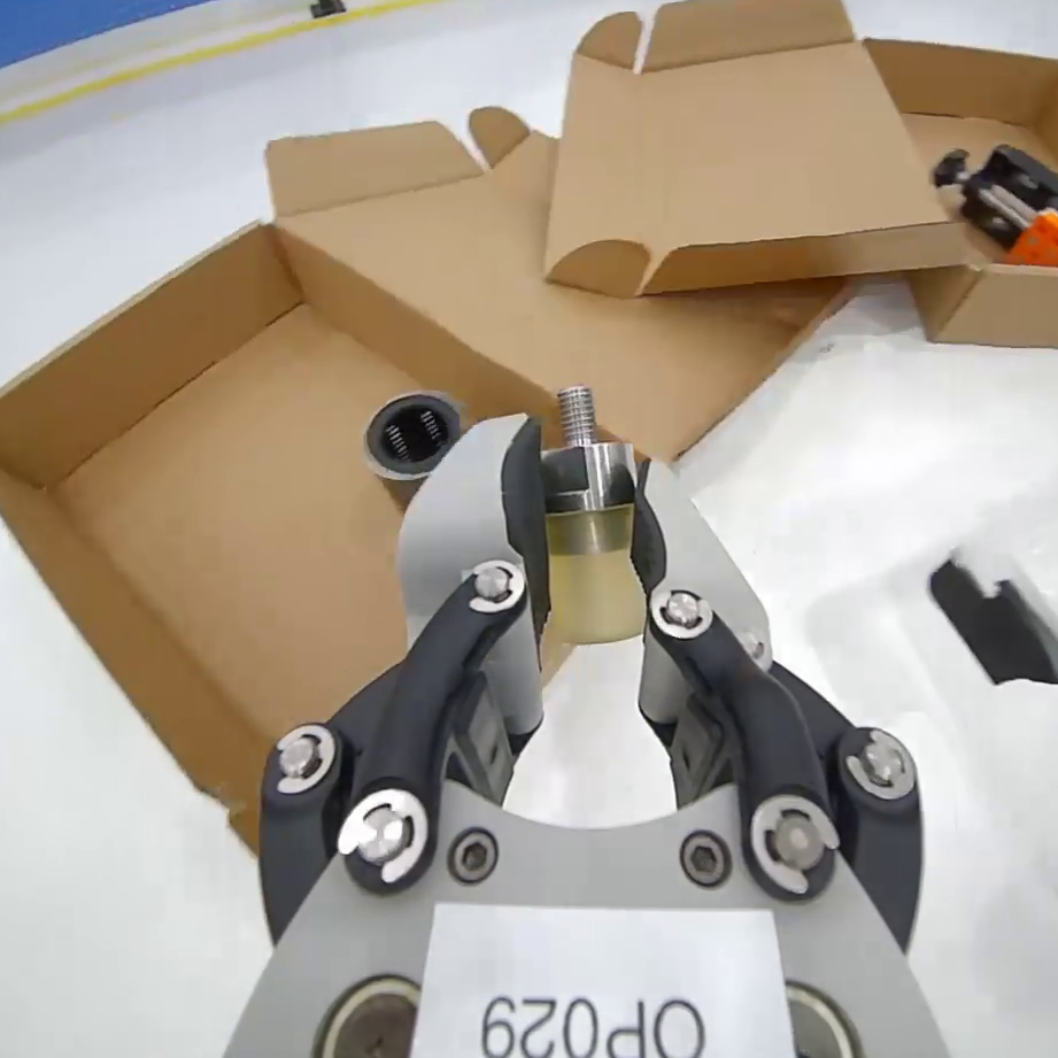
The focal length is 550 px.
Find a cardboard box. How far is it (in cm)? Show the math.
Pixel: (757, 152)
Edge pixels: (560, 154), (900, 122)
Size in pixels = √((900 - 560)² + (154 - 122)²) = 342 px
Real size ≈ 26.5 cm
Distance = focal length · real size / size in pixels = 550 · 26.5 / 342 = 42.6 cm
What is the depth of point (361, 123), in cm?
163.3
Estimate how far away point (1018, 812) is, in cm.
24.4
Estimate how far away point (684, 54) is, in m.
0.493
